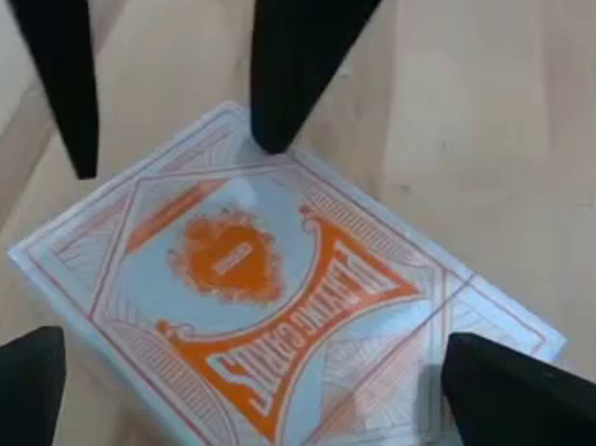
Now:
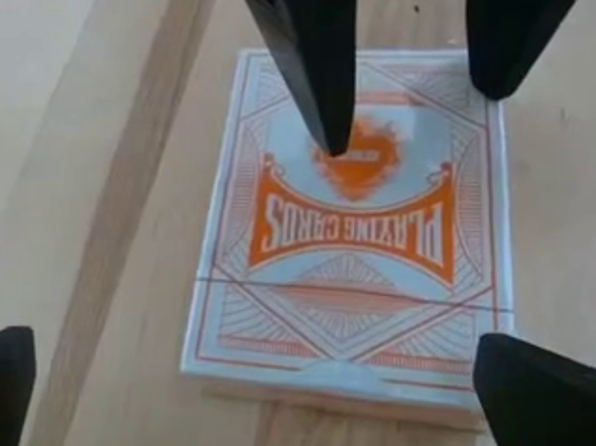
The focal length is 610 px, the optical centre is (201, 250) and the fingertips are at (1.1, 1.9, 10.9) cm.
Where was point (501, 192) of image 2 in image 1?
[377, 208]
